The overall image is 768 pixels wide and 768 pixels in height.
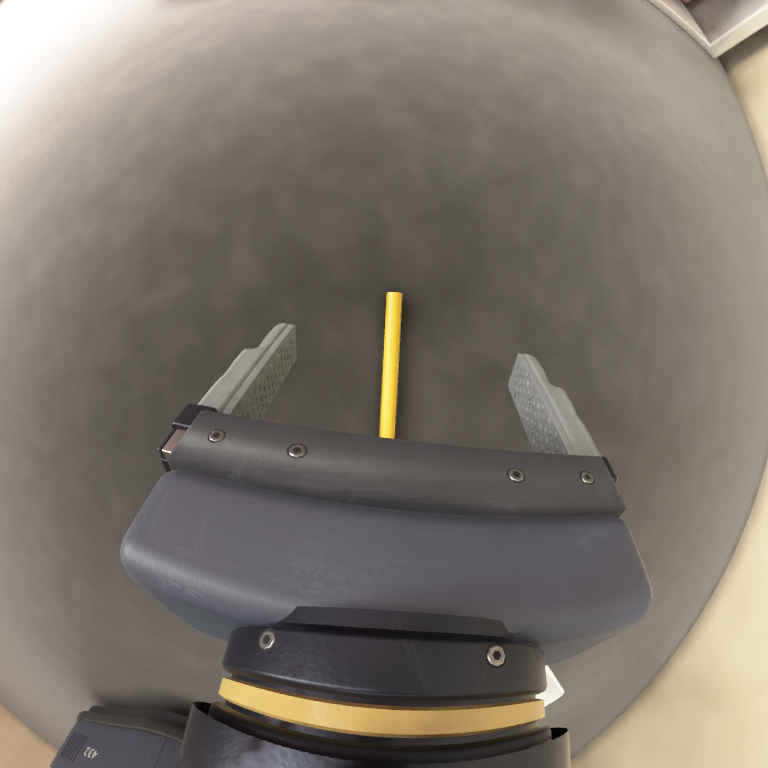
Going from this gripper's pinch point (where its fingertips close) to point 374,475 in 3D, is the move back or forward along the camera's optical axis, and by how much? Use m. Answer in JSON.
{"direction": "back", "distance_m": 0.095}

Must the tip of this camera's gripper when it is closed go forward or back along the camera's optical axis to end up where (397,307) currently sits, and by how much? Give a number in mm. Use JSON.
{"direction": "forward", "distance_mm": 88}

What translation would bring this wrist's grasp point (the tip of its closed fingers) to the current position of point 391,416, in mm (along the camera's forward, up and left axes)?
(94, -40, 5)

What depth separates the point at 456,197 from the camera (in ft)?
0.849

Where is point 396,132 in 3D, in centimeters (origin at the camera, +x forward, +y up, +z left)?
(24.8, 23.5, -1.2)

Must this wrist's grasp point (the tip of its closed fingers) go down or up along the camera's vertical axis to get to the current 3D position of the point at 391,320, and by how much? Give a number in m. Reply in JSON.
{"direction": "up", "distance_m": 0.034}

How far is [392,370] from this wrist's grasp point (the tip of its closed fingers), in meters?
0.091

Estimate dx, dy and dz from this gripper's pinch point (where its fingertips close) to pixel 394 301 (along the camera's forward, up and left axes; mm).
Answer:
(87, 49, 3)

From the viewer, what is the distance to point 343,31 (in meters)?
0.228

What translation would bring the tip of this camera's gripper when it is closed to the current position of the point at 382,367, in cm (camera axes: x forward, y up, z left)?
(10.2, -0.1, 1.2)

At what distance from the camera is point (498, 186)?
0.857 feet

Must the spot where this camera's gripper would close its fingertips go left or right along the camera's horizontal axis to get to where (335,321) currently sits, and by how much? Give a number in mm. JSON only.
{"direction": "left", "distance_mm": 49}

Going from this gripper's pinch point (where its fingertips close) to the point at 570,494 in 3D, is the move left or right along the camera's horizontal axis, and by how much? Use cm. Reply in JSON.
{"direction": "right", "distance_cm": 3.3}

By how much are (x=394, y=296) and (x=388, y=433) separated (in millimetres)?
106

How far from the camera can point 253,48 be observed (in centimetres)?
22.0

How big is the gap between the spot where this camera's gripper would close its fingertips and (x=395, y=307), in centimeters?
9.8

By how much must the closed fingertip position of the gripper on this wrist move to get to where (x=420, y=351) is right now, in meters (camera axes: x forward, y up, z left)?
(0.104, 0.012, -0.019)

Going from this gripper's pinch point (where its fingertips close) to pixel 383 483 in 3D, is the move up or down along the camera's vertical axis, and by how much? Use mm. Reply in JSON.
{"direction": "down", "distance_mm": 35}
